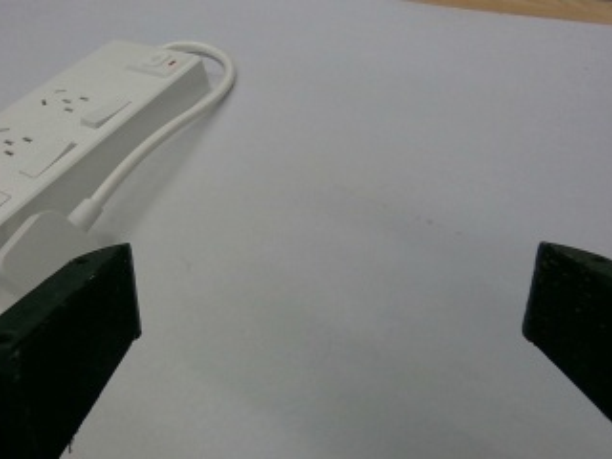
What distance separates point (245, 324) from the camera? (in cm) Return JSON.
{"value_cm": 17.5}
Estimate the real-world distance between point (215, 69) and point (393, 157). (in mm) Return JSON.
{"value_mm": 162}
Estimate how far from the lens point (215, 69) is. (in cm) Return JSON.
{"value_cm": 31.2}
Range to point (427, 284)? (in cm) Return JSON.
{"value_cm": 18.2}
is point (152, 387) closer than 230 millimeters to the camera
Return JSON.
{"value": true}
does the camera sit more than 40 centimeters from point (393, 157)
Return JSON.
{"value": false}
